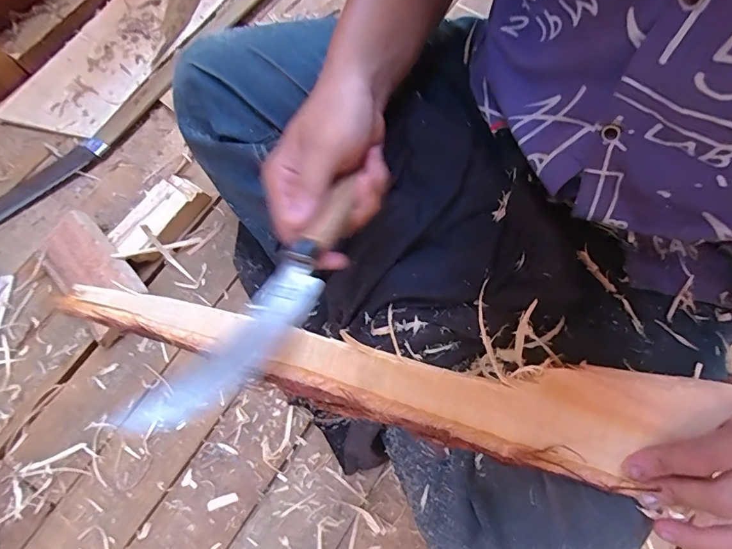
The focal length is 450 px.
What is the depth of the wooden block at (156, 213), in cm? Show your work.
Edges: (193, 183), (122, 258)
True size ~ 12.8 cm
Size in pixels = sqrt((193 - 122)**2 + (258 - 183)**2) = 103 px
Distance = focal length * true size / size in pixels = 450 * 12.8 / 103 = 55.9 cm
